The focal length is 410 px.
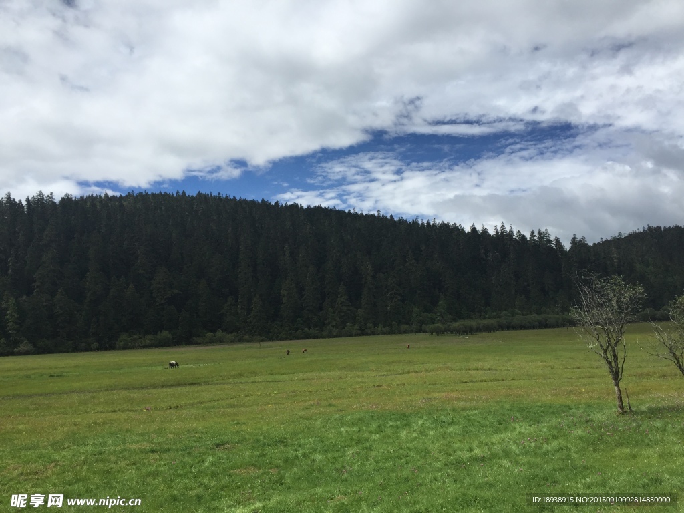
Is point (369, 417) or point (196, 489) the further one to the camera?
point (369, 417)

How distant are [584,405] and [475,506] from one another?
64.1 ft

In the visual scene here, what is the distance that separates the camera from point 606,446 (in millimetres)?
18625

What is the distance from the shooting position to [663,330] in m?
28.4

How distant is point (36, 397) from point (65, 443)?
998 inches

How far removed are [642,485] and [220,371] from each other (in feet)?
185

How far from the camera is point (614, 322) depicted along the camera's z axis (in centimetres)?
2466

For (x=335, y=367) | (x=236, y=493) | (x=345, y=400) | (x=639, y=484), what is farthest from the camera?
(x=335, y=367)

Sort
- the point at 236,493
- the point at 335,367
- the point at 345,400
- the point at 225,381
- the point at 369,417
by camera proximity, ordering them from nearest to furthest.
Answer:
the point at 236,493 → the point at 369,417 → the point at 345,400 → the point at 225,381 → the point at 335,367

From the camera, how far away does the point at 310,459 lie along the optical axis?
20703mm

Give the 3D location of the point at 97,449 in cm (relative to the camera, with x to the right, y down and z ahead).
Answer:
(-1343, 1060, 2242)

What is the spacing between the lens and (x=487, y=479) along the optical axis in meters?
16.1

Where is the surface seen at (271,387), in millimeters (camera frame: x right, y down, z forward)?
(-7851, 14623, 45406)

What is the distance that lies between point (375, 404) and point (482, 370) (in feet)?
83.5

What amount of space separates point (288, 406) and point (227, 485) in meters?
16.9

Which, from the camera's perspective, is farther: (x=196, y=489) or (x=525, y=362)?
(x=525, y=362)

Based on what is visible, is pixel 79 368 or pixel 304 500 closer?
pixel 304 500

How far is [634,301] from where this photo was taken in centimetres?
2866

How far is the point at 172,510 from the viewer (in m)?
15.6

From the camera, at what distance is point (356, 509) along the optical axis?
1467 cm

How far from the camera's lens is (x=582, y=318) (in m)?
26.9

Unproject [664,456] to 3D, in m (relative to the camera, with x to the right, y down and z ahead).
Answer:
(12.95, 8.04, 16.38)

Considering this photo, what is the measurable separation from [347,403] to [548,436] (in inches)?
679
